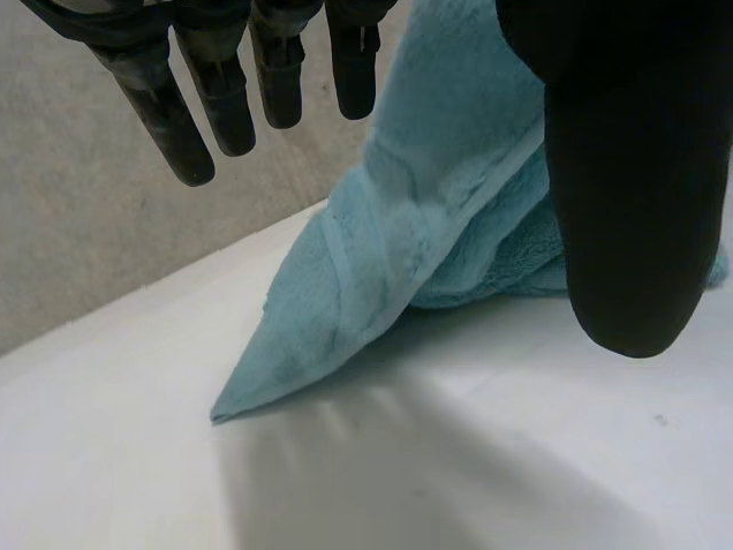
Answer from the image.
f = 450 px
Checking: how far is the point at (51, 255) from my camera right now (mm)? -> The depth is 581 millimetres.
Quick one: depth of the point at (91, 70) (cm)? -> The point at (91, 70) sits about 55.8 centimetres away.
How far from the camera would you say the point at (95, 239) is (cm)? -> Depth: 59.7 centimetres.
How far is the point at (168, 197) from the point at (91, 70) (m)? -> Somewhere around 0.174 metres.
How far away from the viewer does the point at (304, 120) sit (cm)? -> Depth: 67.8 centimetres.
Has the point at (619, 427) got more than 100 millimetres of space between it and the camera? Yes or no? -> yes
